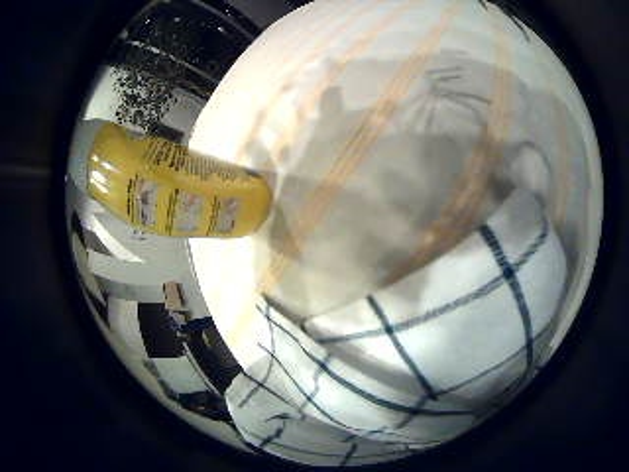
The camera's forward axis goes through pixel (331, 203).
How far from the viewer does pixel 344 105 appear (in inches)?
3.87

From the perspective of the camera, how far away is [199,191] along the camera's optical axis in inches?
2.27

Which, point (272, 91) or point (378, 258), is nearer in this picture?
point (378, 258)

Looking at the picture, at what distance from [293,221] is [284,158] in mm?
53

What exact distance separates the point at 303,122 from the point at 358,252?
106mm

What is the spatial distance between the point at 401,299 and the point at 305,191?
0.082 metres

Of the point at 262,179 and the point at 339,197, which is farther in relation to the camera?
the point at 262,179

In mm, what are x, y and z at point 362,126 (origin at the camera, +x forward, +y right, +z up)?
(88, 17, 43)

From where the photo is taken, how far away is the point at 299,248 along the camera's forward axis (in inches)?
3.60

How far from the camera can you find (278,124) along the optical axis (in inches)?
5.21

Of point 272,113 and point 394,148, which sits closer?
point 394,148

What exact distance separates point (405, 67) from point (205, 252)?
325 millimetres

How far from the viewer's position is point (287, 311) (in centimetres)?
8.6

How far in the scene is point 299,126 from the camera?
116mm

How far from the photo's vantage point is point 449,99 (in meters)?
0.064

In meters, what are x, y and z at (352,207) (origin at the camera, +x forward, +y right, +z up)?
(0.080, 0.010, -0.007)

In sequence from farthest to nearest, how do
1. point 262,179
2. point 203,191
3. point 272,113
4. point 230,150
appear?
point 230,150 → point 272,113 → point 262,179 → point 203,191

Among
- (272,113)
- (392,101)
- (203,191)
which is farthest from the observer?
(272,113)

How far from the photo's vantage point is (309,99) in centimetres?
11.9

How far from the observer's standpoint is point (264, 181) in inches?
4.53

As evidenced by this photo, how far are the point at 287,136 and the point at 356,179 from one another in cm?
7.8

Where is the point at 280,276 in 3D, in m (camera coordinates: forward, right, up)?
(0.095, -0.040, -0.059)

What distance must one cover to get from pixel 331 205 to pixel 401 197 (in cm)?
4.0
